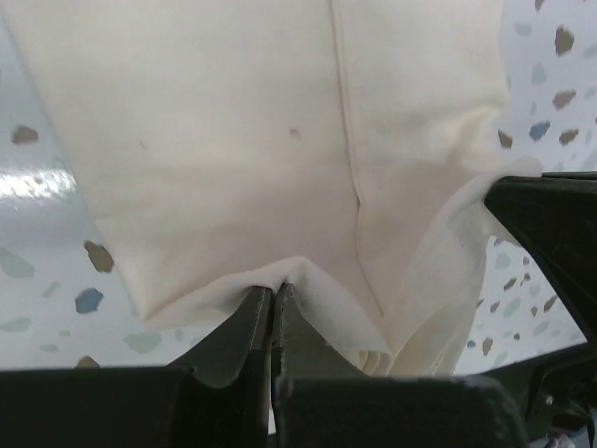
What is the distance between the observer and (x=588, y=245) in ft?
0.407

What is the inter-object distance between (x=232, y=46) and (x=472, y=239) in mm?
147

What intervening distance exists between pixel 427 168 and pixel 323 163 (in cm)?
6.8

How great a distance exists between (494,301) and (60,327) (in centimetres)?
31.4

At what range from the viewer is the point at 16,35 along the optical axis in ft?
0.494

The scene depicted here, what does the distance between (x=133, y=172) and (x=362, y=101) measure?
0.124m

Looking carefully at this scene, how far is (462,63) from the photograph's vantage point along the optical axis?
0.227 m

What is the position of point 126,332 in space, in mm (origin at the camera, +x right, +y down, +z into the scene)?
(-95, 60, 214)

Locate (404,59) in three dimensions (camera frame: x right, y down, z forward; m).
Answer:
(0.058, -0.090, 0.213)

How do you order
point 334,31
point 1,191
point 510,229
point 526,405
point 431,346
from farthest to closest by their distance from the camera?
point 526,405
point 431,346
point 334,31
point 1,191
point 510,229

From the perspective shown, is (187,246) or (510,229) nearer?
(510,229)

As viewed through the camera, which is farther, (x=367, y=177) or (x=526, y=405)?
(x=526, y=405)

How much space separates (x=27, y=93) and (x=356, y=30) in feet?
0.503

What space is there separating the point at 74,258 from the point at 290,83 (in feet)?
0.452

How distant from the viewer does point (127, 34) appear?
0.164m

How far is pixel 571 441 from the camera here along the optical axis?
1.471 ft

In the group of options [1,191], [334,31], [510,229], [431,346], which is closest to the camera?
[510,229]

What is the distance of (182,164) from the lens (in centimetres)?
19.2

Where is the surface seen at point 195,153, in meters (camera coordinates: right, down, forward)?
(-0.051, -0.035, 0.192)

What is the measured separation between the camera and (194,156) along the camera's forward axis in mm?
192

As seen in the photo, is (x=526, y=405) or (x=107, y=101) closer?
(x=107, y=101)

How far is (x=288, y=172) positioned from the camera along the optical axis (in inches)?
8.41

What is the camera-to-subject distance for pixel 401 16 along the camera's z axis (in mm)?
204
